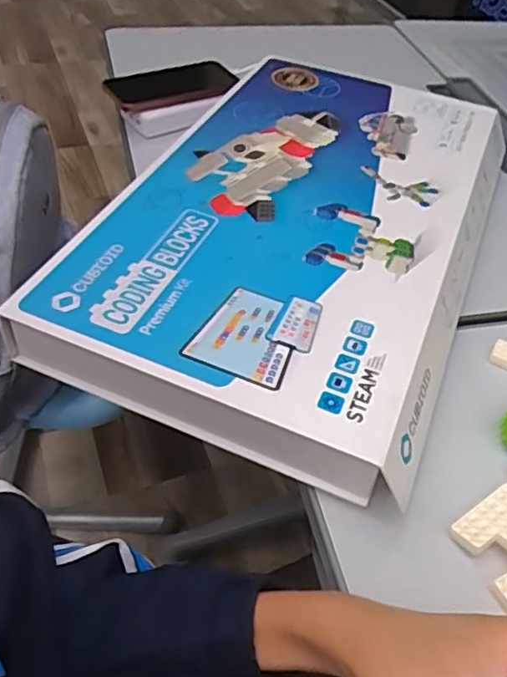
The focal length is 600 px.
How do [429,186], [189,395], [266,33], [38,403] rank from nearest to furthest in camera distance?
1. [189,395]
2. [429,186]
3. [38,403]
4. [266,33]

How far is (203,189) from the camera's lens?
0.577m

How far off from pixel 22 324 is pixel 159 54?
0.708 metres

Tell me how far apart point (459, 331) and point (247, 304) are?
0.694 ft

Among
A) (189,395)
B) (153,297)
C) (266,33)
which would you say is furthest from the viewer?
(266,33)

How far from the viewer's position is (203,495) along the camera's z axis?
1101 millimetres

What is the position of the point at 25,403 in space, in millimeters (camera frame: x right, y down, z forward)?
(-284, 81, 743)

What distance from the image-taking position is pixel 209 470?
1.105 metres

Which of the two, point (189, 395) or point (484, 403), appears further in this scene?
point (484, 403)

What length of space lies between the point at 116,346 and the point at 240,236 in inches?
6.51

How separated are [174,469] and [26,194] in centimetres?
65.5

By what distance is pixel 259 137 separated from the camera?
2.141 feet

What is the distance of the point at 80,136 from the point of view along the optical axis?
1.844m

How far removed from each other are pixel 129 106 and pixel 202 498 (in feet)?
2.249

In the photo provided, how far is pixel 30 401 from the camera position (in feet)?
2.449

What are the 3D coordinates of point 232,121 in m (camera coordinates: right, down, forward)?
(-0.023, -0.240, 0.678)

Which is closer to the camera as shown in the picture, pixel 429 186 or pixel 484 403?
pixel 484 403

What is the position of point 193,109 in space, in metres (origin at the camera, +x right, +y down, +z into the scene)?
(-0.072, -0.273, 0.732)

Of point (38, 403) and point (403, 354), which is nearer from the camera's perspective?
point (403, 354)

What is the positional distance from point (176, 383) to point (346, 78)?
0.522 metres

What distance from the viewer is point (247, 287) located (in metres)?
0.493

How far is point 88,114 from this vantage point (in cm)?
180.6

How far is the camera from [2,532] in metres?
0.356
